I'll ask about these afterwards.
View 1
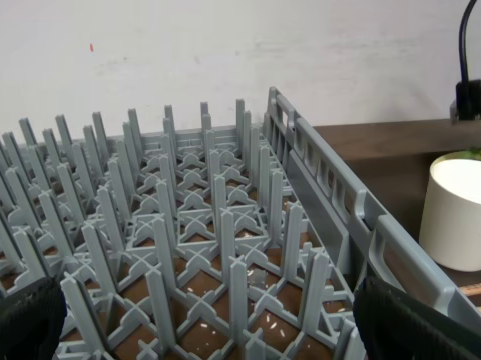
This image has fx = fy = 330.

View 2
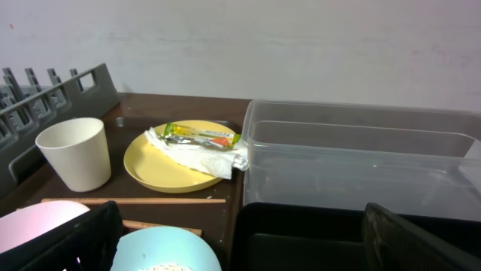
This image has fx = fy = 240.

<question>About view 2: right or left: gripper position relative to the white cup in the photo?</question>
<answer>right</answer>
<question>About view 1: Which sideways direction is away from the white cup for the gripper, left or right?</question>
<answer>left</answer>
